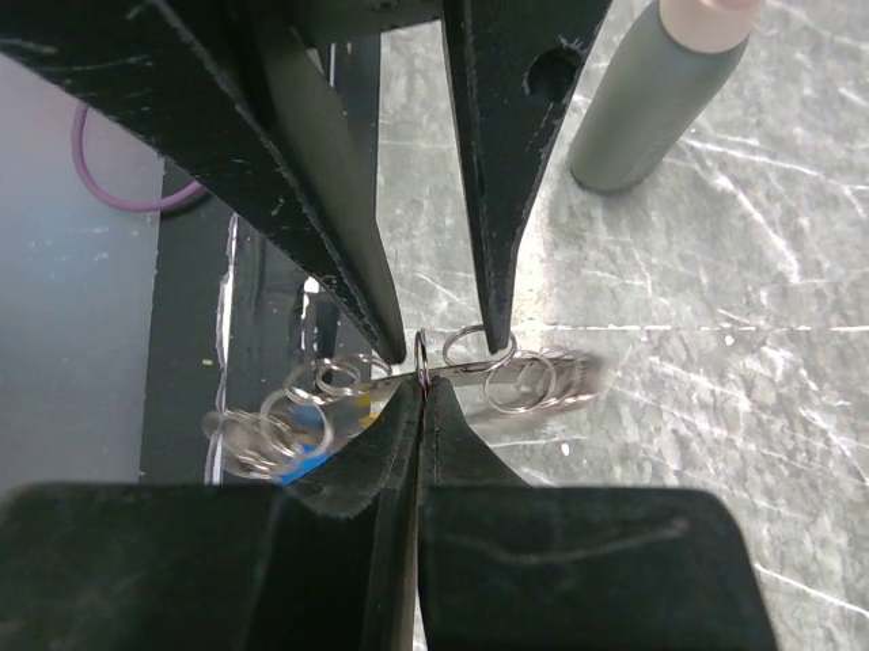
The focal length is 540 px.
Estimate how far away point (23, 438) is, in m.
0.36
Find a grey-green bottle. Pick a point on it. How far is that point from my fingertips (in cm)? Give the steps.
Where the fingertips would meet: pixel (425, 389), depth ≈ 14.9 cm
Grey-green bottle: pixel (680, 50), depth ≈ 26.6 cm
Ahead = object depth - fingertip depth = 26.6 - 14.9 = 11.7 cm
Right of the fingertips ≈ 12.4 cm
Down from the fingertips ≈ -15.6 cm
Distance = √(ahead² + right² + down²) = √(11.7² + 12.4² + (-15.6)²) = 23.1 cm
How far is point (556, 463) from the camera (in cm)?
36.2
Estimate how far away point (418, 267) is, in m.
0.39
